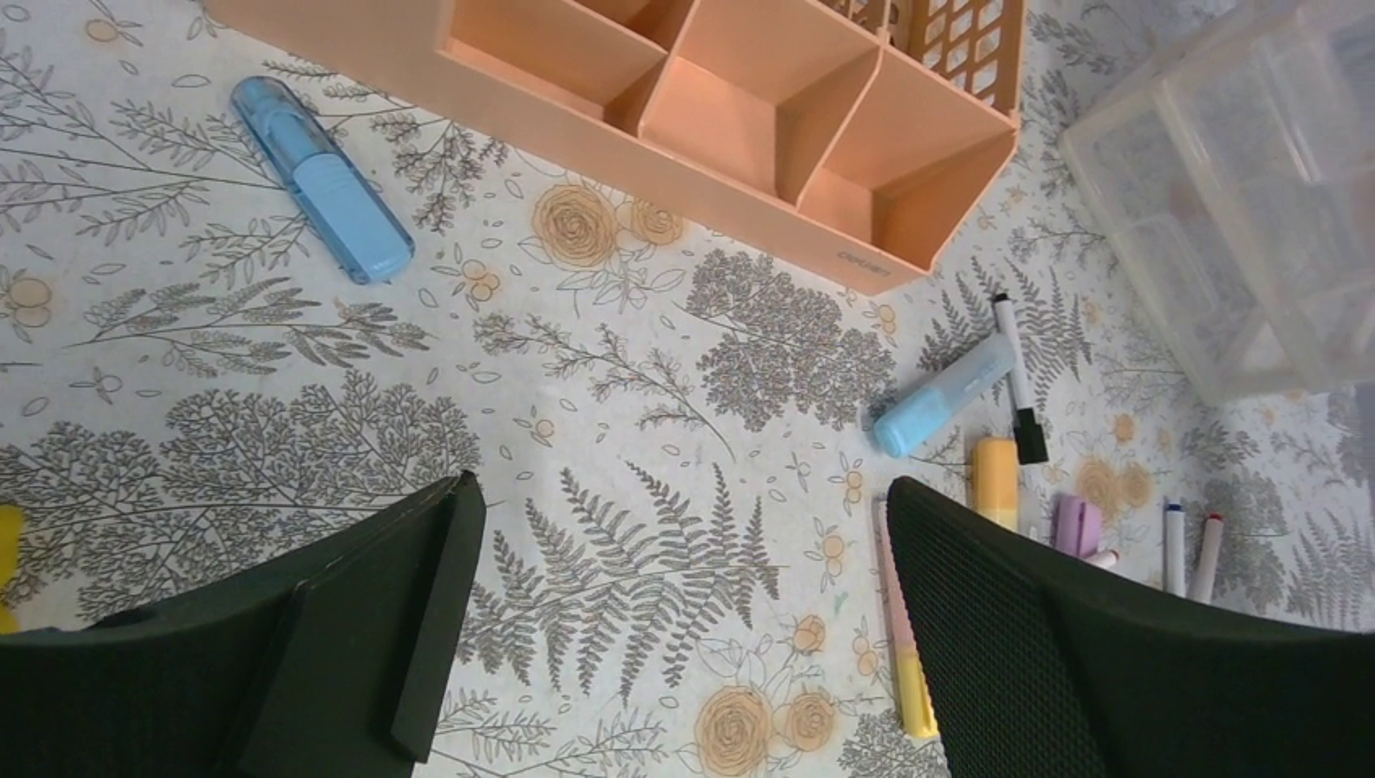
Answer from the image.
For a person standing opposite the camera and facing it, which side of the blue highlighter at (351, 218) is the orange highlighter at (903, 676) on from their point of view, right or left?
A. left
B. right
=> A
In the camera image, which one lacks the other on its right side: the orange highlighter at (903, 676) or the blue highlighter at (351, 218)?
A. the orange highlighter
B. the blue highlighter
=> A
Sweeping sideways from the photo's centre, which direction gets you to the edge without ever passing the yellow owl eraser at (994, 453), right or left?
A. right
B. left
=> B
If the camera faces along -z, as in OpenGL, which would have the larger z coordinate, the blue highlighter at (351, 218) or the yellow owl eraser?
A. the yellow owl eraser
B. the blue highlighter
=> B
Which side of centre, left or right, is the only one the yellow owl eraser is present in?
A. left
B. right
=> B
